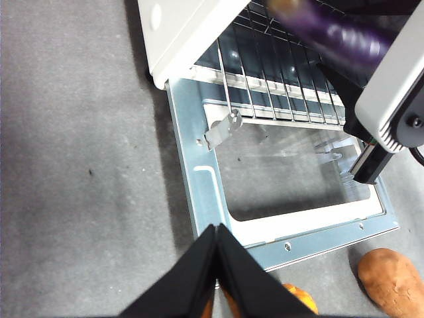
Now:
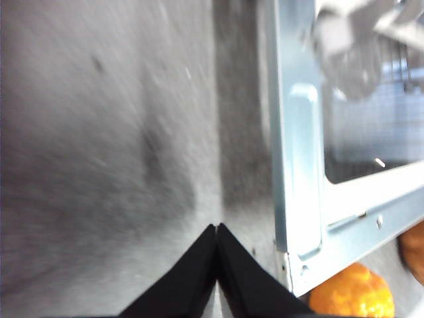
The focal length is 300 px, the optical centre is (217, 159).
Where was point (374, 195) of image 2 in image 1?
[282, 228]
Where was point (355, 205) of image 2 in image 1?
[263, 234]
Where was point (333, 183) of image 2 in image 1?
[239, 220]
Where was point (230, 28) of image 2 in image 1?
[169, 141]
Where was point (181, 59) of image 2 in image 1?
[139, 162]
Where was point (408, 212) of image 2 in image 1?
[320, 239]
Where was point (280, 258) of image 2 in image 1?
hidden
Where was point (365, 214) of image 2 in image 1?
[274, 241]
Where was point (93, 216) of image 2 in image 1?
[89, 254]
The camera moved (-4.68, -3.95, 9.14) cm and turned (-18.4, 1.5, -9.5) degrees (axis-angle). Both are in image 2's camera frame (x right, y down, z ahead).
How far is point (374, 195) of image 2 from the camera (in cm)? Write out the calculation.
In image 1: (282, 228)
Lens distortion: small
With the camera's turn undone = (282, 228) rotated by (18.4, -1.5, 9.5) degrees = (268, 140)
Shift in x = 268 - 374 = -106 px
Pixels from centre = 268 - 217 = 51 px
Depth = (focal length * move right - pixels from centre * move ahead) / shift = (300 * (-4.68) - 51 * 9.14) / (-106) = (-1404 - 466.14) / (-106) = -1870.14 / (-106) = 17.6 cm
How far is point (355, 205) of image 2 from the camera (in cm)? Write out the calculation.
In image 1: (263, 234)
Lens distortion: small
With the camera's turn undone = (263, 234) rotated by (18.4, -1.5, 9.5) degrees = (249, 142)
Shift in x = 249 - 355 = -106 px
Pixels from centre = 249 - 217 = 32 px
Depth = (focal length * move right - pixels from centre * move ahead) / shift = (300 * (-4.68) - 32 * 9.14) / (-106) = (-1404 - 292.48) / (-106) = -1696.48 / (-106) = 16.0 cm
